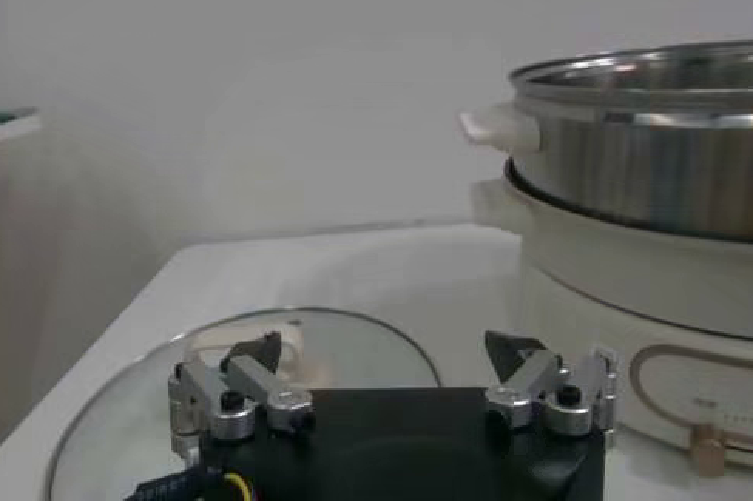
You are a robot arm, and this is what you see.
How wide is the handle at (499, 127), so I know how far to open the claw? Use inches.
about 1.7in
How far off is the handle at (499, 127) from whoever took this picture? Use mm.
about 325mm
